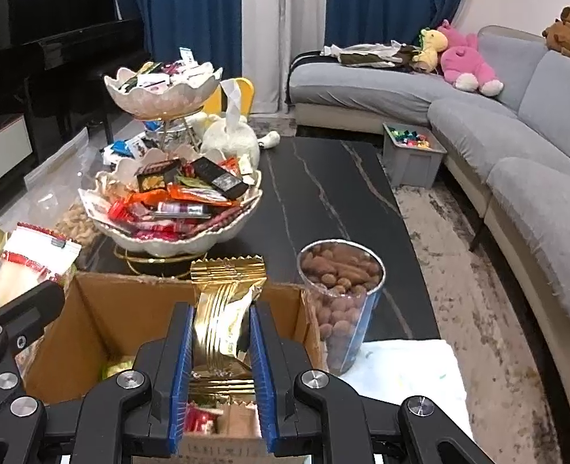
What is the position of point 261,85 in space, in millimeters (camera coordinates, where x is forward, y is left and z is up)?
(2358, 139, 1027)

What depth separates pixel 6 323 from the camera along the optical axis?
0.096 meters

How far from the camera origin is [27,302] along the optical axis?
0.359 feet

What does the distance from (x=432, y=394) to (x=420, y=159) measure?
4.462 ft

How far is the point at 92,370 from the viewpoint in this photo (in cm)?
33.2

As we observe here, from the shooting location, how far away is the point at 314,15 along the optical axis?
217.4cm

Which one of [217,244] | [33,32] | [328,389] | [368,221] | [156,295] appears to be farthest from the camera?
[33,32]

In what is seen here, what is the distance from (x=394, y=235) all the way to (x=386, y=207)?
95 millimetres

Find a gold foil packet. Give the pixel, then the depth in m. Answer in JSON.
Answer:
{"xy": [224, 309], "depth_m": 0.115}

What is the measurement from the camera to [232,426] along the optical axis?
337mm

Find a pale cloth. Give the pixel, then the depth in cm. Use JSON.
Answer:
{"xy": [411, 372], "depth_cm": 41.4}

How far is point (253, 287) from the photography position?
0.404 ft

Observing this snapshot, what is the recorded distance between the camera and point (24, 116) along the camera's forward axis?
1279mm

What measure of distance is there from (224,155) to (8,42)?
5.028 ft

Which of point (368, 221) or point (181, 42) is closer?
point (368, 221)

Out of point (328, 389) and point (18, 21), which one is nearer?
point (328, 389)

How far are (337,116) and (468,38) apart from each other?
4.311 ft

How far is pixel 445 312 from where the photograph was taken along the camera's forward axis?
1031mm

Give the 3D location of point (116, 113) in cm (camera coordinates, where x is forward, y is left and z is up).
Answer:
(189.9, 100.9, 72.2)
